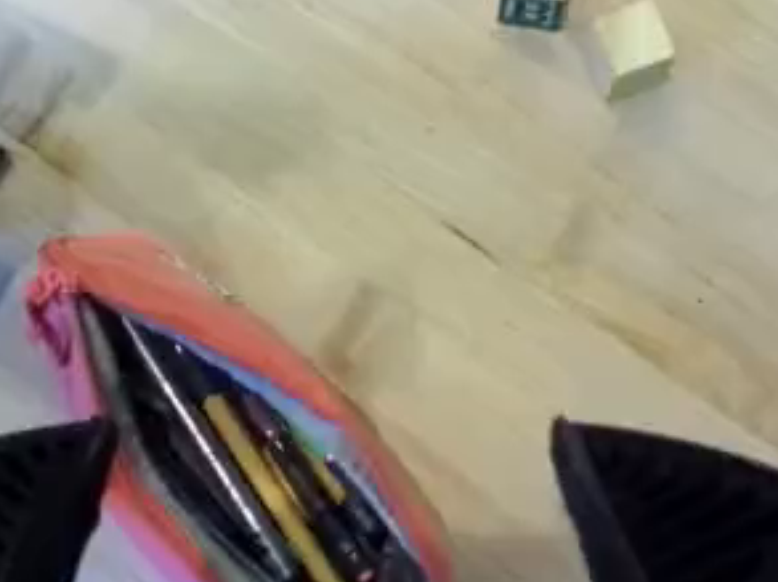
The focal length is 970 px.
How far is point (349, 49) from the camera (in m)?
0.485
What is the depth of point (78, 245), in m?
0.399
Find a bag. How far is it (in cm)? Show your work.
Pixel: (269, 503)
Edge pixels: (133, 535), (307, 360)
Span in pixels = √((307 − 133)² + (535 − 360)²) = 247 px
Real span ≈ 9.5 cm
Distance from the camera = focal length × real span / span in pixels = 970 × 9.5 / 247 = 37.3 cm
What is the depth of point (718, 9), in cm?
47.1
